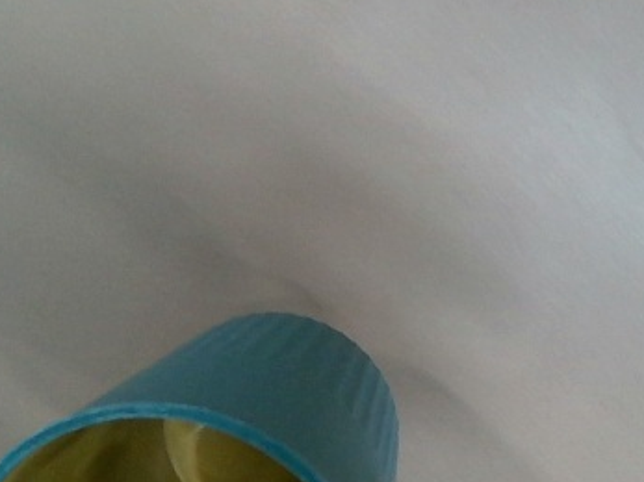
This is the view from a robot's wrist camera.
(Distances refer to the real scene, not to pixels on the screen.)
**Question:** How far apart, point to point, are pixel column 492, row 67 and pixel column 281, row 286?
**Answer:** 106 mm

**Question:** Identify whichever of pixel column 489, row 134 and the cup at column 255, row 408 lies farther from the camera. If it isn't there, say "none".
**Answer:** pixel column 489, row 134

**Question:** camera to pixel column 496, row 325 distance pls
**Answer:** 249 mm

